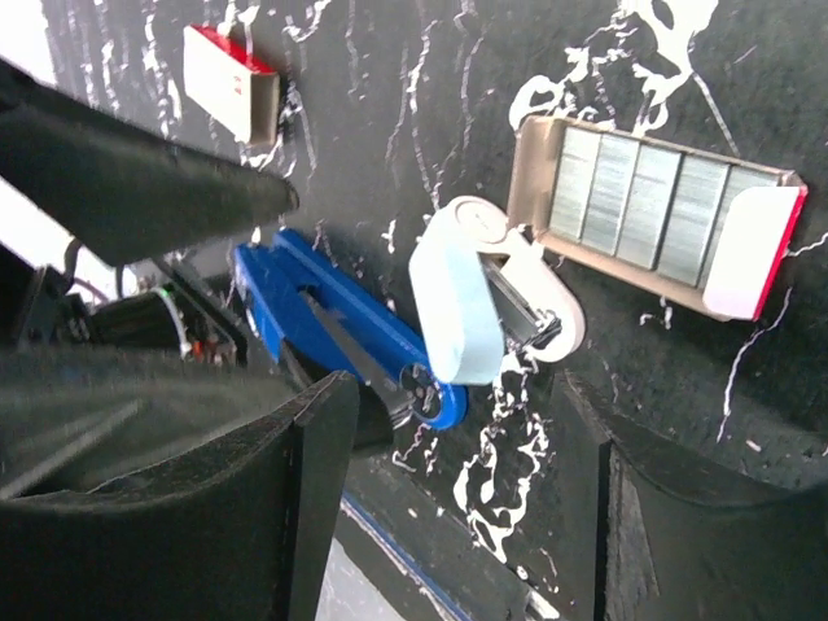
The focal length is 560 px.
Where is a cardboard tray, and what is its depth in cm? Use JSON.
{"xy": [759, 240], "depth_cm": 13.4}
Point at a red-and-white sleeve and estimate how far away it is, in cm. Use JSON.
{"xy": [228, 84], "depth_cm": 28.4}
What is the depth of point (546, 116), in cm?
18.3
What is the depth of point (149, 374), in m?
0.13
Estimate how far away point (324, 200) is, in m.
0.28
